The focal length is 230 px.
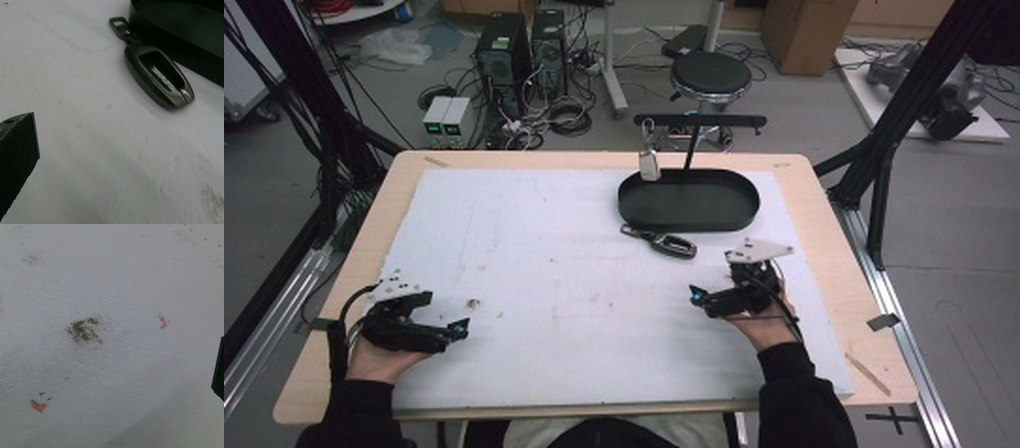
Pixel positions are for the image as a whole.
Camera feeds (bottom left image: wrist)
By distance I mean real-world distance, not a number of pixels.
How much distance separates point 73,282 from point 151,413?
103mm

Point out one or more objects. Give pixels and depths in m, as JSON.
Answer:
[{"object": "small brown stain", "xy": [85, 328], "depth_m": 0.148}]

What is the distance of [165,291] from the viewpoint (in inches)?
7.13

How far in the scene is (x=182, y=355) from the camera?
0.511 ft

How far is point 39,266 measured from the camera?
6.55 inches

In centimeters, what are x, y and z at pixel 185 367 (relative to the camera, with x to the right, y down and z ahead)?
(4.6, 2.0, 15.2)

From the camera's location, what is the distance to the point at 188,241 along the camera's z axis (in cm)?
22.3

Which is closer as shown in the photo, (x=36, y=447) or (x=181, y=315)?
(x=36, y=447)

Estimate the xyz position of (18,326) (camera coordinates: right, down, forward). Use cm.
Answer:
(-5.9, -0.6, 13.7)

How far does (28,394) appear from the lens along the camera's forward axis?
0.119 m

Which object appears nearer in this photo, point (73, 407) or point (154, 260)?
point (73, 407)

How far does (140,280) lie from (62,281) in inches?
2.39

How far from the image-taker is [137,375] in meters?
0.141

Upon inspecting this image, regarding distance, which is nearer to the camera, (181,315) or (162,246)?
(181,315)

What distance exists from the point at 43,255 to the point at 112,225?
7.7 cm

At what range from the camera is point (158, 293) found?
179mm

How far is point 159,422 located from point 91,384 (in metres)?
0.042

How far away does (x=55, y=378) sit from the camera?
128mm
